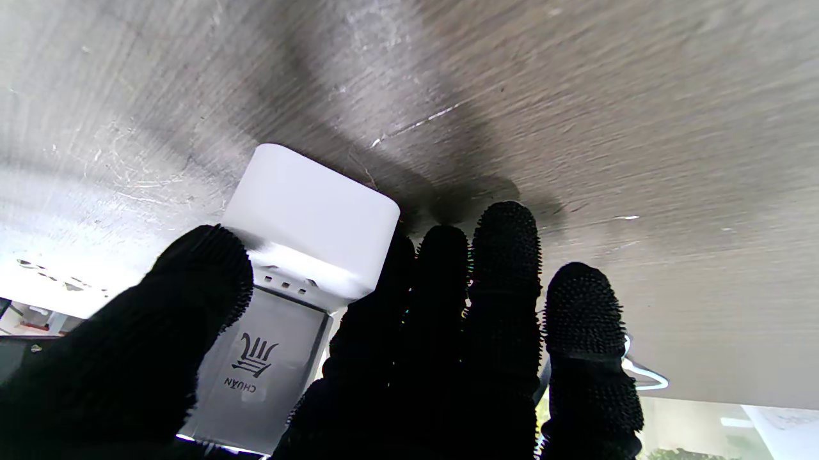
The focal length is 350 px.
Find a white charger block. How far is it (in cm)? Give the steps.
Location: (311, 221)
Edges: (232, 197), (380, 268)
Apparent size = sqrt((380 - 232)^2 + (268 - 197)^2) = 164 px
Real size ≈ 4.1 cm
Distance from the camera = focal length * real size / apparent size = 350 * 4.1 / 164 = 8.7 cm
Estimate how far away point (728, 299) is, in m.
0.134
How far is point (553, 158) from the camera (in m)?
0.084
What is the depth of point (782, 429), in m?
0.297
